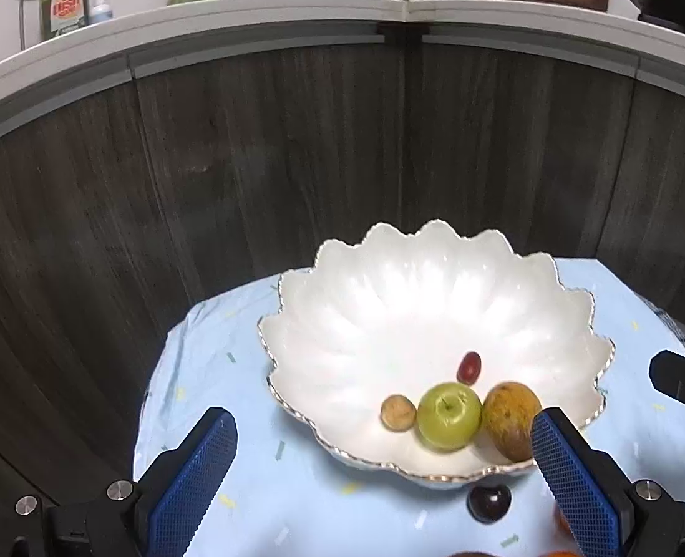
Is the small brown fruit at (x=397, y=412) farther from the camera than the white counter at (x=264, y=15), or is it the other way around?
white counter
How far back from the lens is the green apple at (x=448, y=414)? Use metres.
0.240
Taking depth into account, what's the distance between the dark plum at (x=488, y=502) and the small brown fruit at (x=397, y=412)? Use metres.
0.093
Calculate the distance from the point at (x=542, y=274) to the white scalloped bowl at (x=362, y=317). Use metres.
0.183
